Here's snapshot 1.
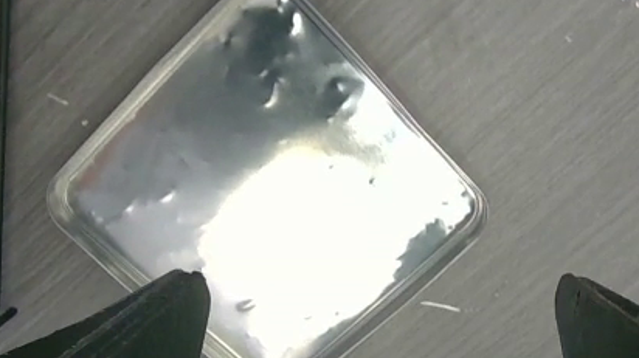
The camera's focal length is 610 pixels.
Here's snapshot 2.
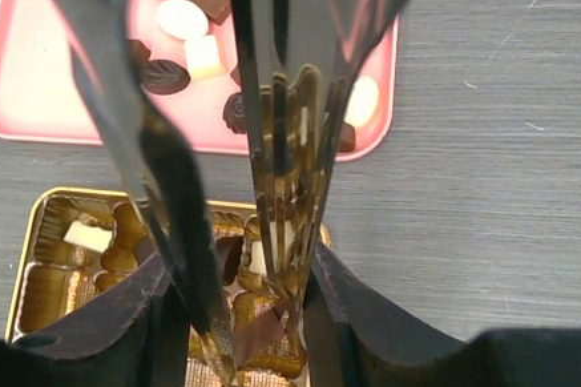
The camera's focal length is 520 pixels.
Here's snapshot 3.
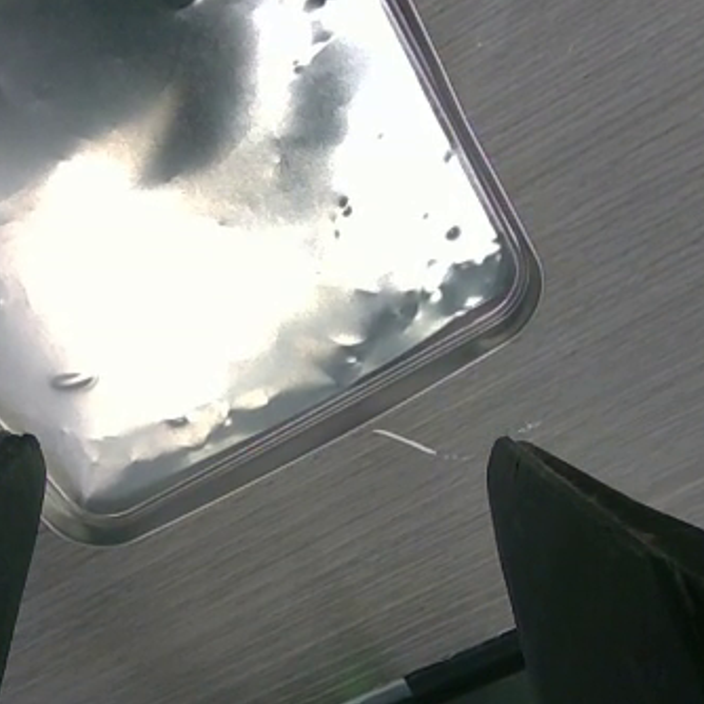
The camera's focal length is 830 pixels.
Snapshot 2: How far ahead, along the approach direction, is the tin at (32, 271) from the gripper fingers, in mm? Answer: 82 millimetres
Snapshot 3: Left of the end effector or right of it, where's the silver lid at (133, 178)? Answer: left
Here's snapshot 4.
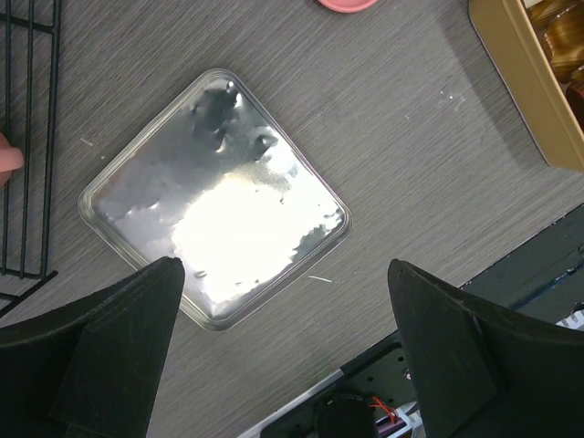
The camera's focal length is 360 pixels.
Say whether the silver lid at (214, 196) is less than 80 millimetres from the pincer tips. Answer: no
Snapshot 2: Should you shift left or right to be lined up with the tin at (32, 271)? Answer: left
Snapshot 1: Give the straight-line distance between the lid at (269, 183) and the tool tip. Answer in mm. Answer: 206 millimetres
